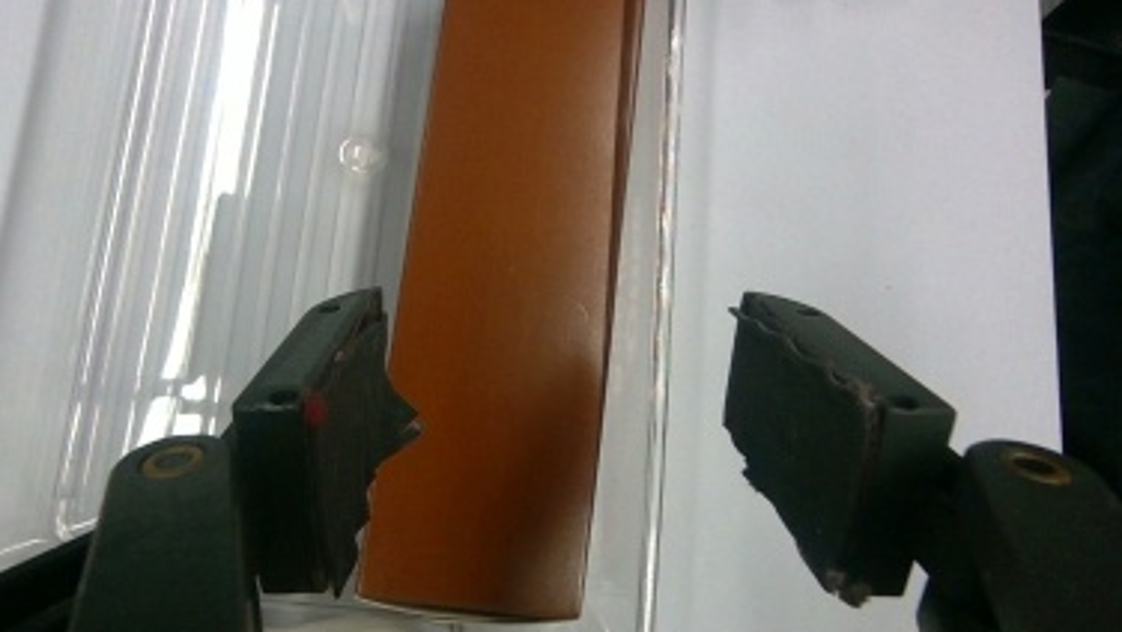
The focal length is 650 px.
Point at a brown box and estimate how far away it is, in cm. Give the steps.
Pixel: (475, 544)
Edges: (407, 270), (611, 295)
Apparent size = √((611 - 407)² + (295 - 270)²) = 206 px
Actual size ≈ 4.6 cm
Depth = focal length × actual size / apparent size = 650 × 4.6 / 206 = 14.5 cm
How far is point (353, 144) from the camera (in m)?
0.21
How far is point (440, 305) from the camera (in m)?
0.14
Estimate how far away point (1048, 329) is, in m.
0.22
